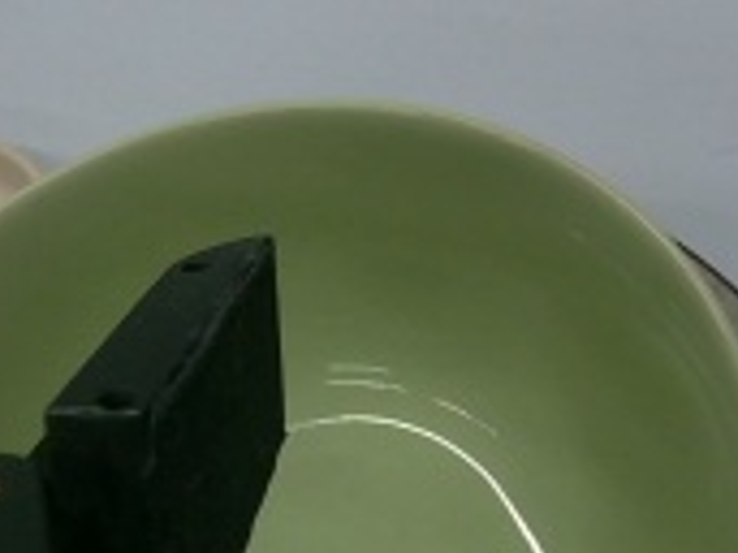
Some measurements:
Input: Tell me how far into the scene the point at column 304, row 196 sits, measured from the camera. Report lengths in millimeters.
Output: 155 millimeters
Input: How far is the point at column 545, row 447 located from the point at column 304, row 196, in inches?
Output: 2.4 inches
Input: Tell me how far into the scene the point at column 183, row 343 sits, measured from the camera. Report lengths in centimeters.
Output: 7.9 centimeters
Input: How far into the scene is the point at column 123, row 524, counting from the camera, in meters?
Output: 0.071 meters
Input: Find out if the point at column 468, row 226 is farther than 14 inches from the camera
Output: no
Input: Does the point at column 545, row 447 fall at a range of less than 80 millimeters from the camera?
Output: no
